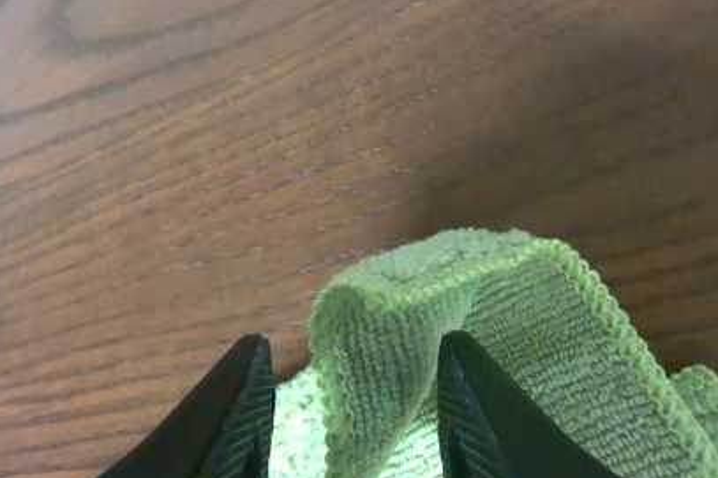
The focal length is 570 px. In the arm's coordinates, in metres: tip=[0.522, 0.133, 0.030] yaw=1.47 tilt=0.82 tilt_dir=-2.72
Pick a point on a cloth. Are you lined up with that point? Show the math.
Cloth: pixel (507, 286)
Going straight down, the gripper lands at: (350, 376)
Offset right in the picture ≈ 0.020 m
Offset up in the picture ≈ 0.015 m
Picture right, in the arm's axes = (cos(yaw), sin(yaw)) = (cos(1.47), sin(1.47)) = (0.101, 0.995)
Picture up, in the arm's axes = (-sin(yaw), cos(yaw)) = (-0.995, 0.101)
Move = offset right × picture right + offset up × picture up = 0.020 × (0.101, 0.995) + 0.015 × (-0.995, 0.101) = (-0.013, 0.021) m
New position = tip + move = (0.522, 0.133) + (-0.013, 0.021) = (0.509, 0.154) m
Length of the move = √((-0.013)² + 0.021²) = 0.025 m
Lined up (within 0.02 m)? 0.025 ≥ 0.02, so no
